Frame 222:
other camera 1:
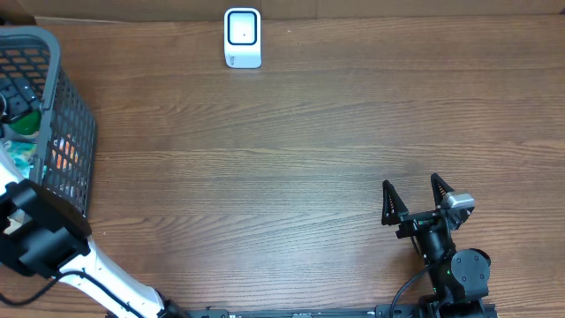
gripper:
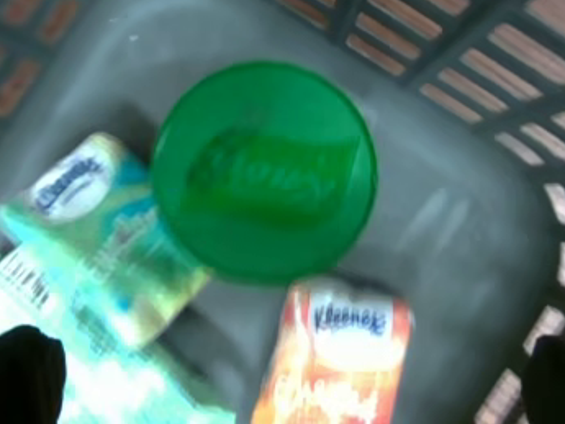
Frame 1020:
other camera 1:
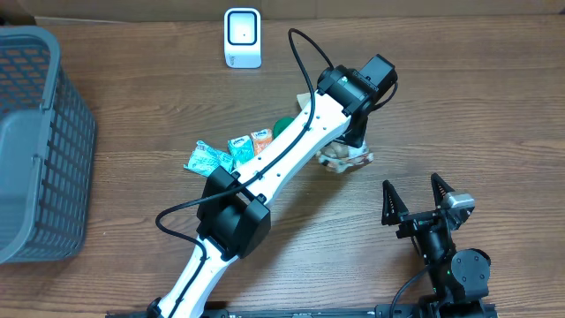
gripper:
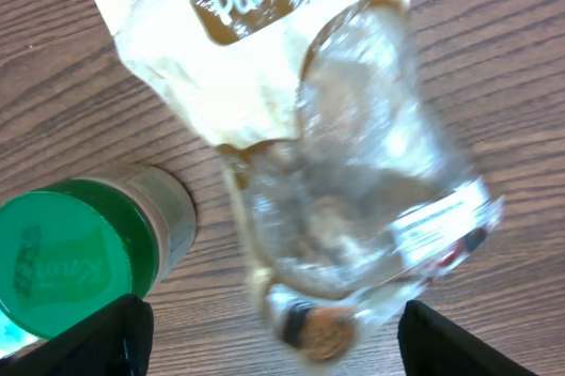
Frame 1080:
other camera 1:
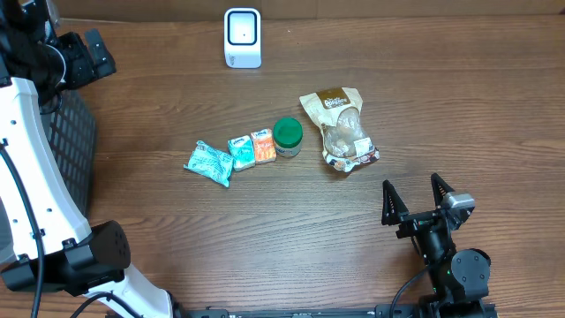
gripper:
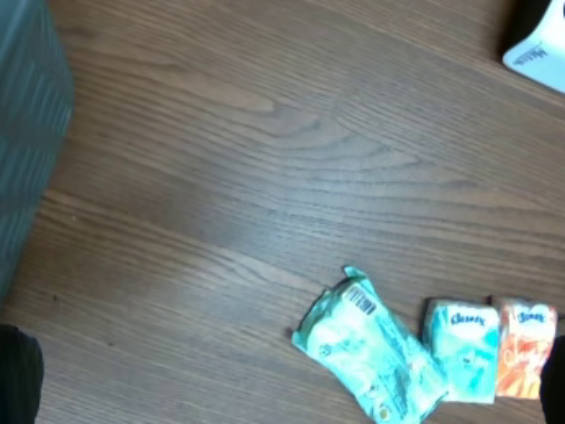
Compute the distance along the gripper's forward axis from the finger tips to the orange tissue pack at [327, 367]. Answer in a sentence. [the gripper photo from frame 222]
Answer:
Counting only the direction the gripper points, the orange tissue pack at [327, 367] is ahead of the jaw tips by 8.4 centimeters.
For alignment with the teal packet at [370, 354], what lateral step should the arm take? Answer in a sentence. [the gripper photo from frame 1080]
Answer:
The left/right gap between the gripper fingers and the teal packet at [370, 354] measures 6.4 centimeters to the right.
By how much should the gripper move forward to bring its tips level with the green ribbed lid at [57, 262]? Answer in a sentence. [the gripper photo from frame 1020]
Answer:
For the fingertips to be even with the green ribbed lid at [57, 262], the arm must advance 4.1 centimeters.
